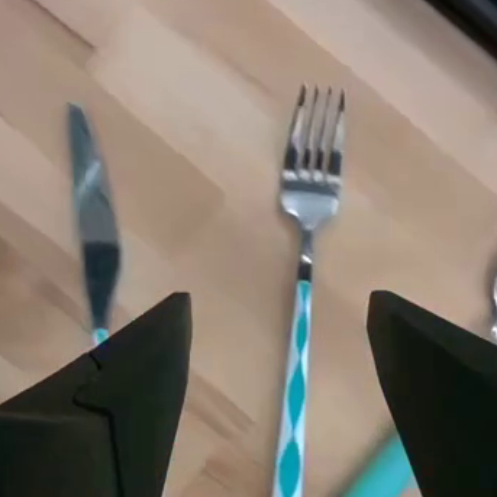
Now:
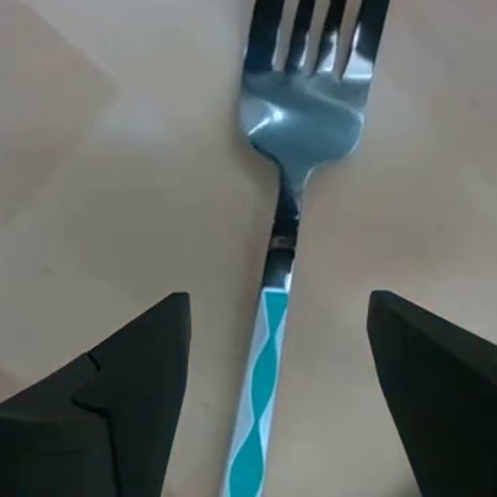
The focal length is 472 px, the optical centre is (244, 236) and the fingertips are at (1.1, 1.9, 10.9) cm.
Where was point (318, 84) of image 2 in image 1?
[317, 185]
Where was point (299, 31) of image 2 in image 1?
[306, 161]
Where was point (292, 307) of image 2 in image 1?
[314, 291]
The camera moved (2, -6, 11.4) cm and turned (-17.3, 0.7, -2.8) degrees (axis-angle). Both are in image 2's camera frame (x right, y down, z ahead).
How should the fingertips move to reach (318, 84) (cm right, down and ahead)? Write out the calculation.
Same point in image 1: (317, 185)
Lens distortion: small
Corrected for the turn = (317, 185) rotated by (17.3, -0.7, 2.8) degrees = (323, 35)
Disparity in y = 35 - 84 = -49 px
Pixels from centre = 35 - 236 = -201 px
Depth = (focal length · move down - pixels from centre · move ahead) / disparity = (472 · (-6) - (-201) · 11.4) / (-49) = (-2832 - (-2291.4)) / (-49) = -540.6 / (-49) = 11.0 cm
Right of the camera = (x - centre x) · depth / focal length = (318 - 244) · 11.0 / 472 = 1.7 cm
Down from the camera = (y - centre y) · depth / focal length = (84 - 236) · 11.0 / 472 = -3.5 cm
From the fingertips = (right, down, depth) - fingertips = (1.7, -3.5, 11.0) - (1.1, 1.9, 10.9) = (0.6, -5.4, 0.1) cm
Between the fingers? no
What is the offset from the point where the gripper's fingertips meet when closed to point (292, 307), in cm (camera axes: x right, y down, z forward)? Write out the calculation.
Same point in image 1: (314, 291)
Lens distortion: small
Corrected for the turn = (314, 291) rotated by (17.3, -0.7, 2.8) degrees = (309, 151)
Disparity in y = 151 - 307 = -156 px
Pixels from centre = 151 - 236 = -85 px
Depth = (focal length · move down - pixels from centre · move ahead) / disparity = (472 · (-6) - (-85) · 11.4) / (-156) = (-2832 - (-969)) / (-156) = -1863 / (-156) = 11.9 cm
Right of the camera = (x - centre x) · depth / focal length = (292 - 244) · 11.9 / 472 = 1.2 cm
Down from the camera = (y - centre y) · depth / focal length = (307 - 236) · 11.9 / 472 = 1.8 cm
From the fingertips = (right, down, depth) - fingertips = (1.2, 1.8, 11.9) - (1.1, 1.9, 10.9) = (0.1, -0.1, 1.0) cm
Between the fingers? maybe
